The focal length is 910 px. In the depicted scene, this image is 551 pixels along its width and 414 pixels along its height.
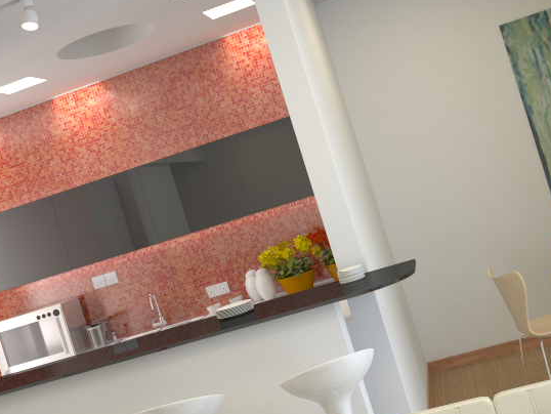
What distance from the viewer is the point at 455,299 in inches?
294

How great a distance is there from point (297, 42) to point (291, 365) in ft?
5.91

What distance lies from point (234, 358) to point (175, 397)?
378 millimetres

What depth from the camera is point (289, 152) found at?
23.8ft

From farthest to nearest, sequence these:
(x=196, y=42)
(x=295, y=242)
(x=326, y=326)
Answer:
(x=196, y=42), (x=295, y=242), (x=326, y=326)

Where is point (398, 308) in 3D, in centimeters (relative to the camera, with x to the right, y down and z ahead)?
(86, 71, 642)

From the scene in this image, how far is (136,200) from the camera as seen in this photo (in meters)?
7.49

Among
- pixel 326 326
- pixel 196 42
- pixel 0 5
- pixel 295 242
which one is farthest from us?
pixel 196 42

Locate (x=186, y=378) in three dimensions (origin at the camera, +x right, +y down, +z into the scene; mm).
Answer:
(-456, 883, 4633)

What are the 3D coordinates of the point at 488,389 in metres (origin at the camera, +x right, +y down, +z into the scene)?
(1.52, 1.31, 6.59)

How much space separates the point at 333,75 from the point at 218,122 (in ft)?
3.79

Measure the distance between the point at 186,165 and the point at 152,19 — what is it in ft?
4.86

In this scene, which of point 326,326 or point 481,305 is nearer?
point 326,326

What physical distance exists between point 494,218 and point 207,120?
2.49 meters

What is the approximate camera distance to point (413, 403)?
5332mm

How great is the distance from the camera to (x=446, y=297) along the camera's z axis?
749cm

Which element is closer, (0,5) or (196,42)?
(0,5)

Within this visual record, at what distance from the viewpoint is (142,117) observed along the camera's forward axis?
25.6 feet

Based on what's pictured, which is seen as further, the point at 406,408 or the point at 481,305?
the point at 481,305

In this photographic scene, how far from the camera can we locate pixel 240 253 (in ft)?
25.4

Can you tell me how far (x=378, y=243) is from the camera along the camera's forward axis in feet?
21.0

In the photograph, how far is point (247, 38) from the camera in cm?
762

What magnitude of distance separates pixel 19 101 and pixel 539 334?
4.60 m
